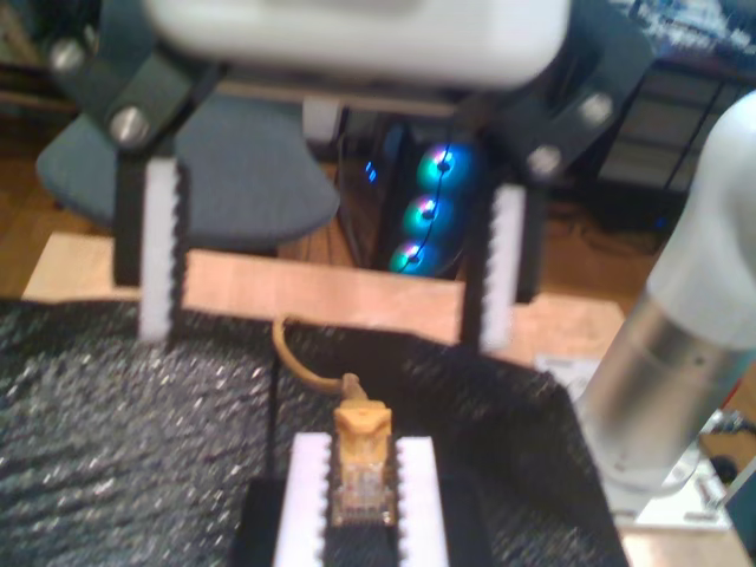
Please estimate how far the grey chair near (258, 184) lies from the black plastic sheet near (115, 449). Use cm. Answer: 94.0
